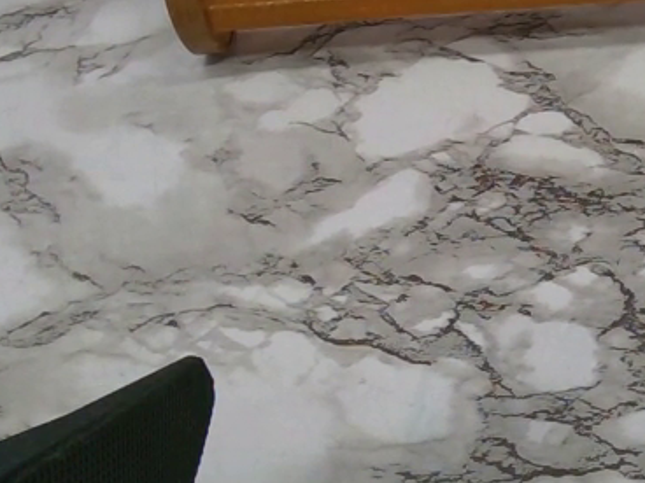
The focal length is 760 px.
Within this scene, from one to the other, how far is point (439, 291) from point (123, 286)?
3.75 inches

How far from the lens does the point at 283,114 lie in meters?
0.265

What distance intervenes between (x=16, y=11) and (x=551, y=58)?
208mm

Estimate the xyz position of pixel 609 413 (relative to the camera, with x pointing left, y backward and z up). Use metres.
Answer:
(-0.074, -0.185, -0.045)

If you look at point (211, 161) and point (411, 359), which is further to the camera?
point (211, 161)

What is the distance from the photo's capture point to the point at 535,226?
8.65 inches

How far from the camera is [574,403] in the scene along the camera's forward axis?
189 millimetres

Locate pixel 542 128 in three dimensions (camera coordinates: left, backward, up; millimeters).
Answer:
(-71, -238, 37)

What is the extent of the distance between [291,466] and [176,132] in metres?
0.126

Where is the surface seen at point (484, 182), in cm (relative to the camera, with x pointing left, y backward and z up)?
(-5.0, -23.2, 1.8)

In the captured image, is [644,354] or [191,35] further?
[191,35]

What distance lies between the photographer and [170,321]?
0.231m

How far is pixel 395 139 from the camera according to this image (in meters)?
0.249

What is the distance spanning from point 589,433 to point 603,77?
0.123 metres

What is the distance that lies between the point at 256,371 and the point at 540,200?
97 mm

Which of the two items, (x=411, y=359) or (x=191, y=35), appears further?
(x=191, y=35)

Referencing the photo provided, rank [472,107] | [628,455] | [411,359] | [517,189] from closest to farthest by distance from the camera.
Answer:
1. [628,455]
2. [411,359]
3. [517,189]
4. [472,107]

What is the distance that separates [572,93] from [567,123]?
0.013 m

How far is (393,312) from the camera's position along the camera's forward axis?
0.707 feet

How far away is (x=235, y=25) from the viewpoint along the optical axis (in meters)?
0.263

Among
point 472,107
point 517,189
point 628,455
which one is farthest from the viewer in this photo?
point 472,107

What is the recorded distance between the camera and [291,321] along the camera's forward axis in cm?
22.2

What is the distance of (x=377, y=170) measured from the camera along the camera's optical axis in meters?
0.244
